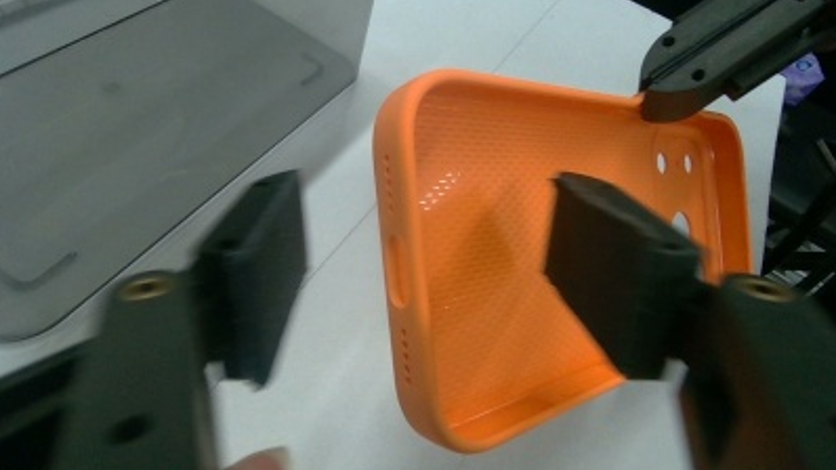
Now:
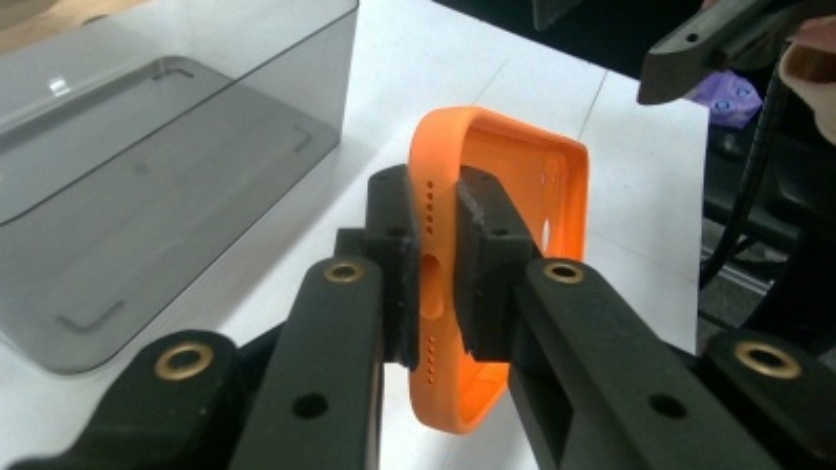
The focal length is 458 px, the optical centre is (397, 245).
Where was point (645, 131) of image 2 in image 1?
hidden
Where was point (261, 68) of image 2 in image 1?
out of view
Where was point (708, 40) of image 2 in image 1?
moved
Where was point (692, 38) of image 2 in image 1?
moved
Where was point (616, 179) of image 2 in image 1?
hidden
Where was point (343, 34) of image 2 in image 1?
out of view
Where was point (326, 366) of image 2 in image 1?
on the gripper
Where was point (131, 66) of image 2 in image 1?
out of view
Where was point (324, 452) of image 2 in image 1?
on the gripper
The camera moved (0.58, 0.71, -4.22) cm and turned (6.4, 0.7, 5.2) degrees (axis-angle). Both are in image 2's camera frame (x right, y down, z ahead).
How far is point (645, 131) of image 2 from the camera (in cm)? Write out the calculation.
Same point in image 1: hidden, so can't triangulate
Depth by eye ≈ 41.4 cm
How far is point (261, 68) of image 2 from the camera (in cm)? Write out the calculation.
Same point in image 1: out of view, so can't triangulate
Depth by eye ≈ 19.8 cm
